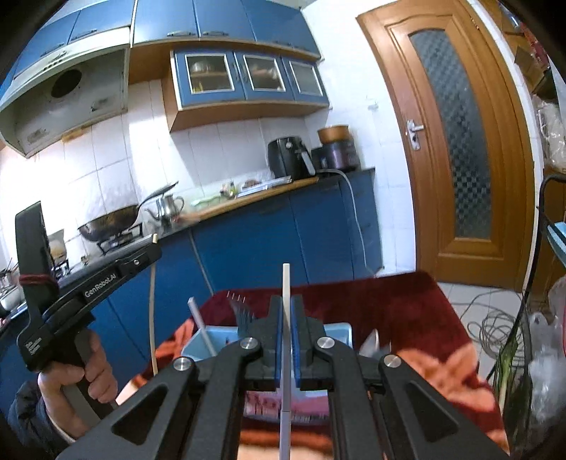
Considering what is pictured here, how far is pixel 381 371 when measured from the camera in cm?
6.2

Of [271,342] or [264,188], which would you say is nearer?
[271,342]

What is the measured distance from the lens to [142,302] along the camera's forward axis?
62.8 centimetres

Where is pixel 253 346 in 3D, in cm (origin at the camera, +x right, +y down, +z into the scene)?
(-1.2, 3.9, 7.7)

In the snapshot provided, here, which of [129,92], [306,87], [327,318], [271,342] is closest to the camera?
[271,342]

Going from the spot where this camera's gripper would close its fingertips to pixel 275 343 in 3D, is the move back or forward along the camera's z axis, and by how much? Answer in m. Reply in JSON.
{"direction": "back", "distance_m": 0.047}

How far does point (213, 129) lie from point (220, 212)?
800 mm

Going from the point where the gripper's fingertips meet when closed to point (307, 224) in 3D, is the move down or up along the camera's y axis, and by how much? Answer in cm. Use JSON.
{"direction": "up", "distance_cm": 14.2}

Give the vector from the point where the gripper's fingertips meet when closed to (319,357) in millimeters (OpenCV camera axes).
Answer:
(13, 6, -54)

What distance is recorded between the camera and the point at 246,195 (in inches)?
40.61

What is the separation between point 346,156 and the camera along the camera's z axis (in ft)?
4.210

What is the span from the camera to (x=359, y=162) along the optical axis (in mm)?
1423

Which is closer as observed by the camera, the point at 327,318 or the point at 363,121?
the point at 327,318

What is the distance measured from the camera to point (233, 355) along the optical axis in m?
0.072

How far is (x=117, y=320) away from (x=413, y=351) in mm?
846

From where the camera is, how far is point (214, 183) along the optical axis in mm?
1242

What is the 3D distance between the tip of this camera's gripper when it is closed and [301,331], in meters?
0.041

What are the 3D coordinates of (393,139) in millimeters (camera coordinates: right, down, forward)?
(705, -681, 1150)

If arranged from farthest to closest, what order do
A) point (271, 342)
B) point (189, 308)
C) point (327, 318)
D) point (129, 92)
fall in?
point (129, 92) → point (189, 308) → point (327, 318) → point (271, 342)

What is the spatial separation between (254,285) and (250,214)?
0.982 ft

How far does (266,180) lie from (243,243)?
2.062 ft

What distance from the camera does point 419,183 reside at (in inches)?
42.04

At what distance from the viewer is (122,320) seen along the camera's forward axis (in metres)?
0.578

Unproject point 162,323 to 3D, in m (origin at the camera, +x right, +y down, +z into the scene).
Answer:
(-0.448, 0.289, 0.675)

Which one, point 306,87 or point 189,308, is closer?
point 189,308

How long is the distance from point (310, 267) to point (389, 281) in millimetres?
676

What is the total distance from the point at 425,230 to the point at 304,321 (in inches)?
54.17
